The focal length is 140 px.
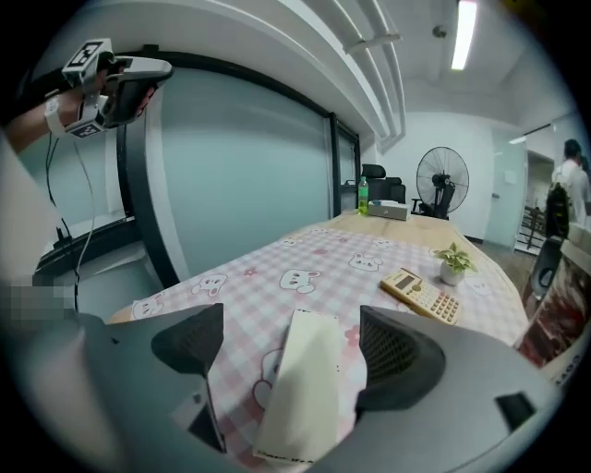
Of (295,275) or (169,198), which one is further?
(169,198)

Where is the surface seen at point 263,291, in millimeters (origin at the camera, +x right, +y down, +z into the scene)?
(-64, 109, 270)

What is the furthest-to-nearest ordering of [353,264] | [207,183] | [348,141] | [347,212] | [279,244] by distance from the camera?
[348,141] → [347,212] → [207,183] → [279,244] → [353,264]

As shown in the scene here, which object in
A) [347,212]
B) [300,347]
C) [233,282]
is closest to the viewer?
[300,347]

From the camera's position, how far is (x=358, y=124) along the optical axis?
1429 millimetres

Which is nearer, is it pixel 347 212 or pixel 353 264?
pixel 353 264

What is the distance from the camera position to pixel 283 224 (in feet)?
3.63

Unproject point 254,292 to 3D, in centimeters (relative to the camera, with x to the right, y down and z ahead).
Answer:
(-8.3, 11.1, 26.8)

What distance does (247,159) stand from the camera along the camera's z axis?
76.5 centimetres

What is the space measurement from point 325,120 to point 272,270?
1.69 metres

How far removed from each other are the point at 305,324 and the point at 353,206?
7.620 ft

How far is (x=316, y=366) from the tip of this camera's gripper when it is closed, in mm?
81

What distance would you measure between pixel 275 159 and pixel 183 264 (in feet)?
2.89

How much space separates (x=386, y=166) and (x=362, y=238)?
9.579 ft

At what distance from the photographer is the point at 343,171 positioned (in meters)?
1.75

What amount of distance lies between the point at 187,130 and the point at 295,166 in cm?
81.5

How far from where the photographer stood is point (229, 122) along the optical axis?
61.9cm

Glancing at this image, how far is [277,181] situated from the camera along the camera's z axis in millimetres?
984

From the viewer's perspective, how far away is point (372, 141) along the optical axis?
67.50 inches

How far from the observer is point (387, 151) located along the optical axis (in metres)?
2.27

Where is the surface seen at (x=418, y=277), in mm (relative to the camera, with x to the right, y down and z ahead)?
(257, 82, 228)

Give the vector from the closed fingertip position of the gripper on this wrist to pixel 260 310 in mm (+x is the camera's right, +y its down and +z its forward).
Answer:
(-52, 73, 116)

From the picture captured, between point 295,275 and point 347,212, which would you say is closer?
point 295,275

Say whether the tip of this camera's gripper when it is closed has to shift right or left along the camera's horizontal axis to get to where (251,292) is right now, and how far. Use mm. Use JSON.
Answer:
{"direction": "left", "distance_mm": 82}

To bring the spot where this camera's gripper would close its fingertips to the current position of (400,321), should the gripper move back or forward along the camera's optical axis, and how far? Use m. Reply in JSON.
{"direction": "back", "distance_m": 0.054}

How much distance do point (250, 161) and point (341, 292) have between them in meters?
0.88

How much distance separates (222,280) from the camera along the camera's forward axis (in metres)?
0.31
